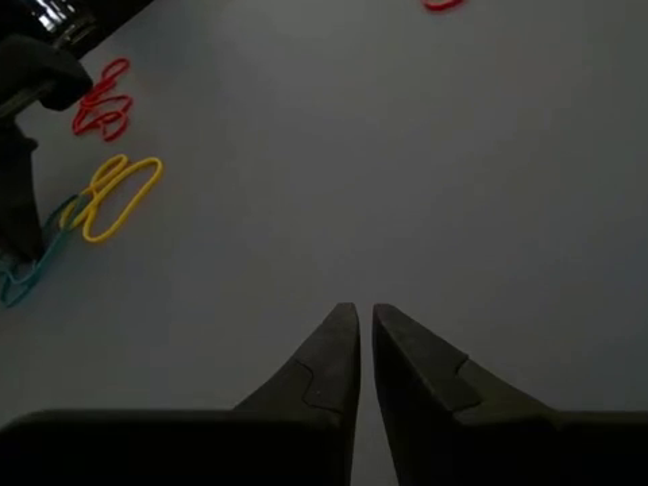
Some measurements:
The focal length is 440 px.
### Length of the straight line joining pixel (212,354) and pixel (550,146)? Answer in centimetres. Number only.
15.7

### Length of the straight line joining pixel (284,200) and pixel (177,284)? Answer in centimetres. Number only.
6.6

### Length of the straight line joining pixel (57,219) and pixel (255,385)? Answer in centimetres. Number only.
22.7

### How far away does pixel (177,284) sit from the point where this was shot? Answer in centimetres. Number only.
21.4

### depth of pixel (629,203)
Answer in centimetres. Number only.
14.2

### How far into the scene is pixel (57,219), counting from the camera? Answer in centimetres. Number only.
30.6

